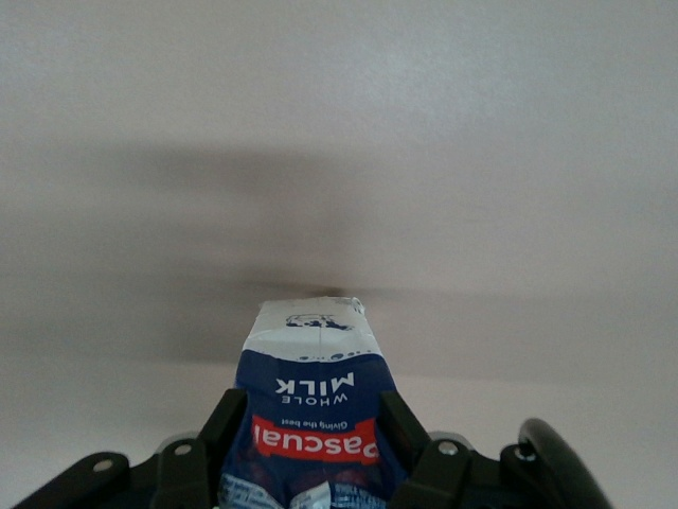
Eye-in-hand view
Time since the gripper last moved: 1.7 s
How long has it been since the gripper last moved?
1.7 seconds

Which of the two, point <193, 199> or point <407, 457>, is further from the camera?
Point <193, 199>, I'd say.

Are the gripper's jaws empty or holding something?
Holding something.

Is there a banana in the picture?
No, there isn't.

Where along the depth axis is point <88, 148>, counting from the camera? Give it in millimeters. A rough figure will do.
The camera is 302 mm from point <88, 148>.

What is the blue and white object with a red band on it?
It is a package of Lascual whole milk.

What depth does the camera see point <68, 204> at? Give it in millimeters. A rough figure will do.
The camera is 314 mm from point <68, 204>.

